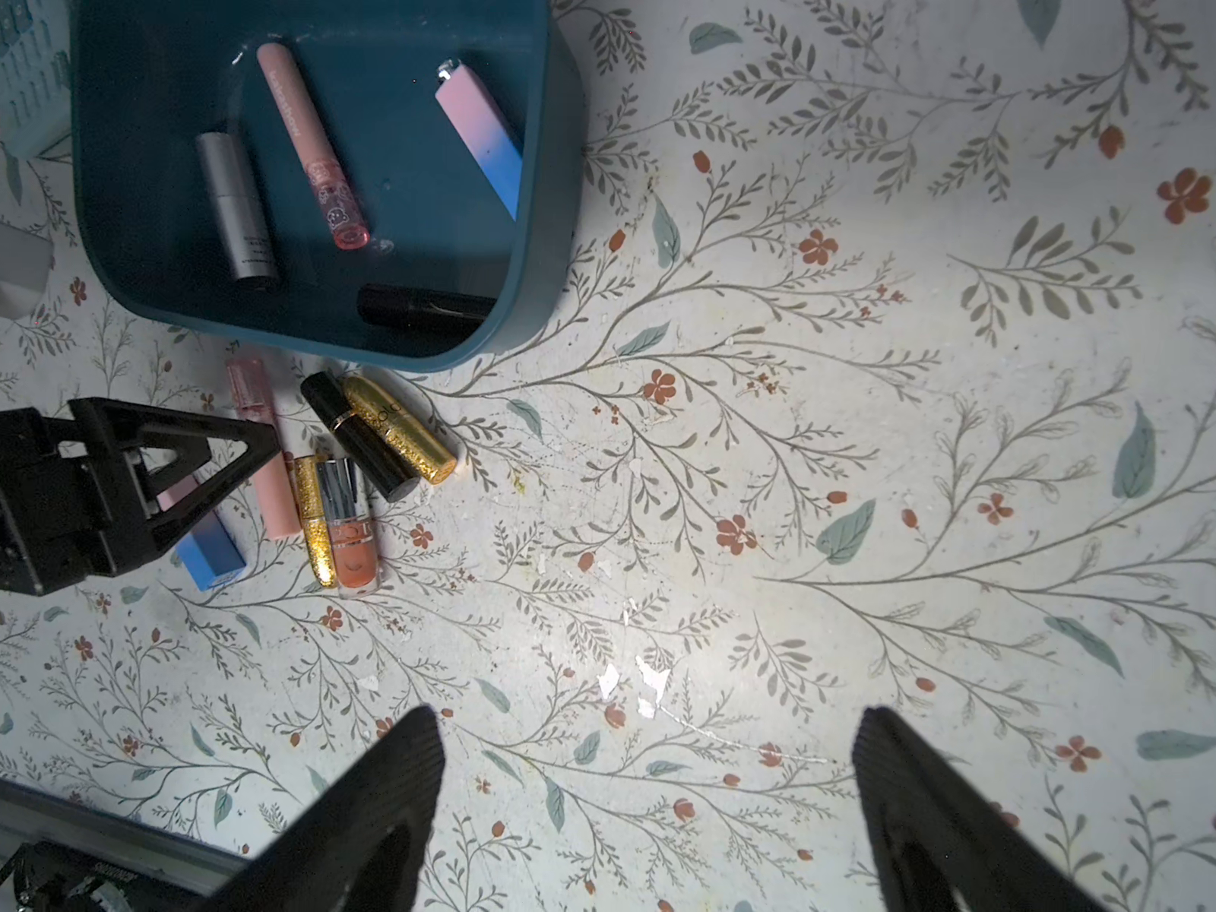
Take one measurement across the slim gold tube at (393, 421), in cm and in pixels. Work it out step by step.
True size ~ 7.5 cm
Opposite edges: (346, 377), (449, 475)
Size in the image = sqrt((449 - 346)**2 + (475 - 377)**2) = 142 px
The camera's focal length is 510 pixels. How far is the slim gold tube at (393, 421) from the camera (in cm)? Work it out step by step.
Distance = focal length * true size / size in the image = 510 * 7.5 / 142 = 26.9 cm
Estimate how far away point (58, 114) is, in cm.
30.5
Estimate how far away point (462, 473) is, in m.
0.284
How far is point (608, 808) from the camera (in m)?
0.281
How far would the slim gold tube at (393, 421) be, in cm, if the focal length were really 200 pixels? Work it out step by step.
Distance = focal length * true size / size in the image = 200 * 7.5 / 142 = 10.6 cm
